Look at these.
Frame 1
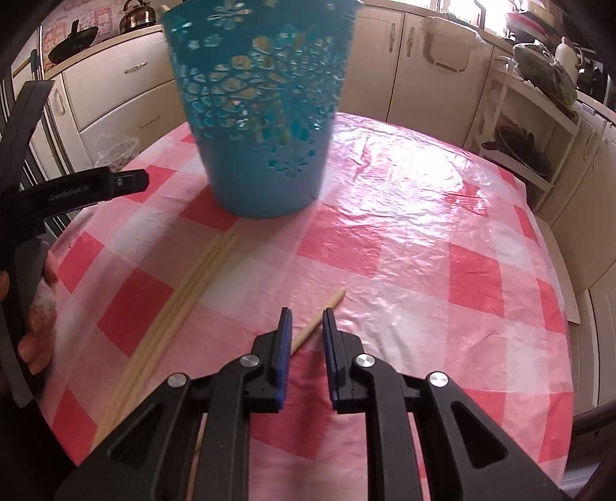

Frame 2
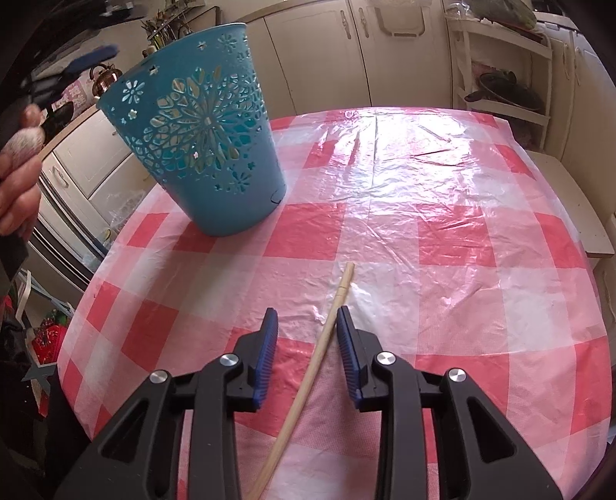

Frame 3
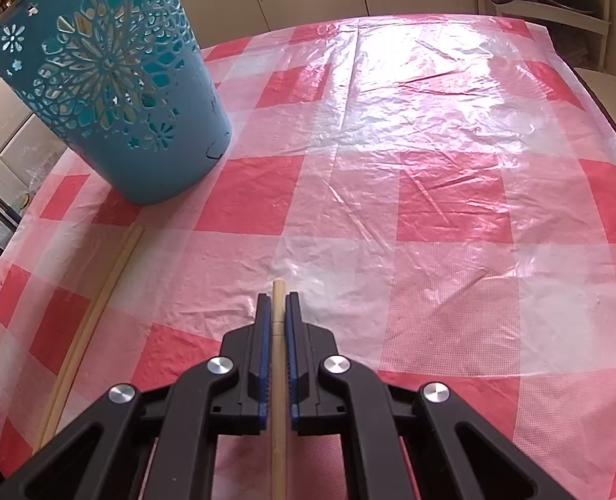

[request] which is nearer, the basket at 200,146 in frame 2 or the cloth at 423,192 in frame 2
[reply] the basket
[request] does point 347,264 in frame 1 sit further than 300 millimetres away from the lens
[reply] no
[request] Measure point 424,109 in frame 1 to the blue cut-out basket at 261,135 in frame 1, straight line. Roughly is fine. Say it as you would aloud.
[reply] one thousand eight millimetres
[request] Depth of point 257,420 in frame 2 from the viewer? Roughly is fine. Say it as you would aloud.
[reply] one hundred four millimetres
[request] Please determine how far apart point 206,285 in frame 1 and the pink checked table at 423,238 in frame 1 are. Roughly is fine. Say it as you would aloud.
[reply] one hundred sixty-four millimetres
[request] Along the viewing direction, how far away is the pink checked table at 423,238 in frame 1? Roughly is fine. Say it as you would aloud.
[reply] one hundred seventy-three millimetres
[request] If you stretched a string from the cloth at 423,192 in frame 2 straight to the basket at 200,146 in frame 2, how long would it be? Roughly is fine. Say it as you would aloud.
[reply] one hundred seventy-one millimetres
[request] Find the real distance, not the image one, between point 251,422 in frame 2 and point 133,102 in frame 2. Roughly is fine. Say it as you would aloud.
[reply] one hundred ninety-six millimetres
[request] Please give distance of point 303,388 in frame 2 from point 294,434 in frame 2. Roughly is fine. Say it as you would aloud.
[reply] twenty-six millimetres
